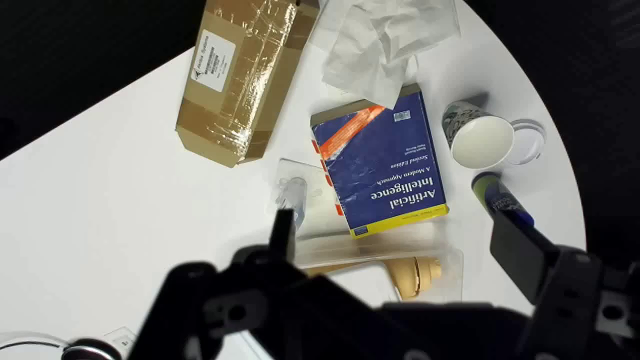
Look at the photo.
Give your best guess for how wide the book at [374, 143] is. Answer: Probably around 7.3 inches.
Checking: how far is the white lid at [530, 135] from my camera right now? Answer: 24.8 inches from the camera.
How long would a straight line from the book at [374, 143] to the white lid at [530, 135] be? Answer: Around 10.7 inches, point to point.
